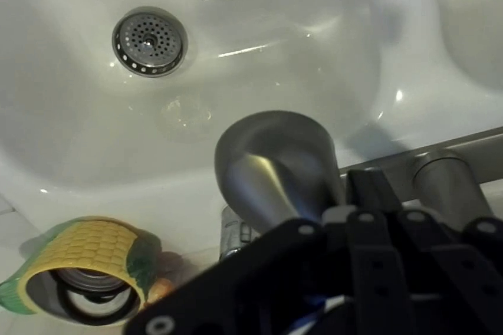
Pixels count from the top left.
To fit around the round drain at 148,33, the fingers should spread 3.3 inches.
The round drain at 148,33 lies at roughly 20.6 inches from the camera.
